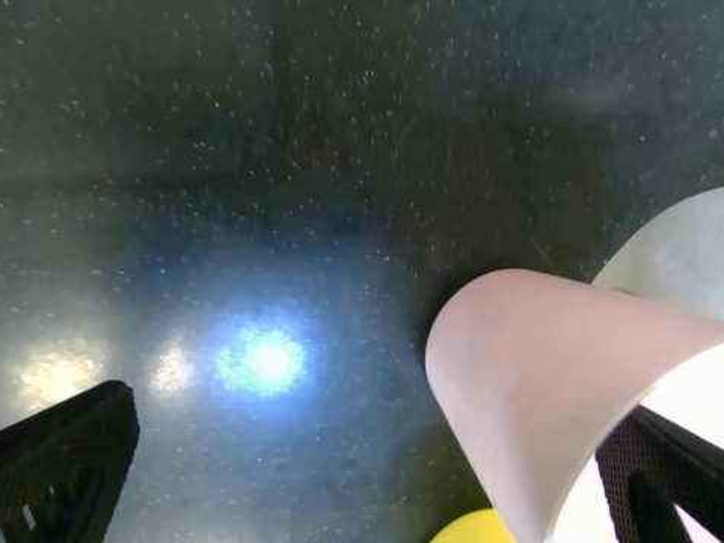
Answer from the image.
The camera sees the surface at [401, 477] at a depth of 17.8 centimetres.
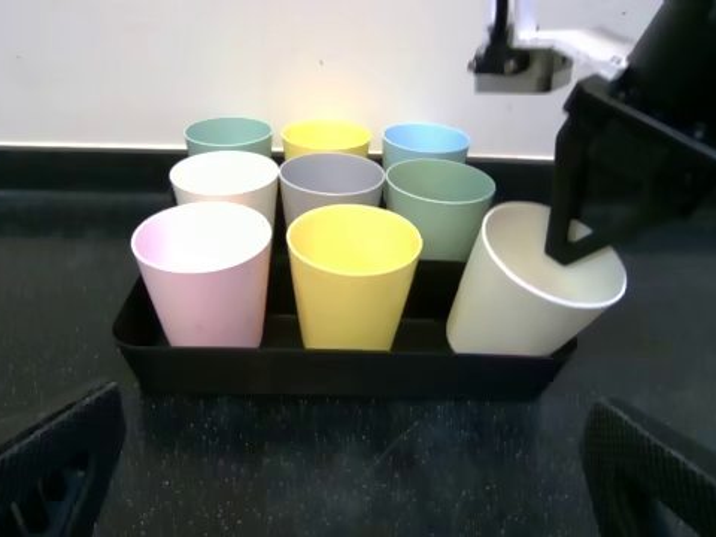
The camera sees the ninth at [533, 291] at a depth of 24.0 centimetres.
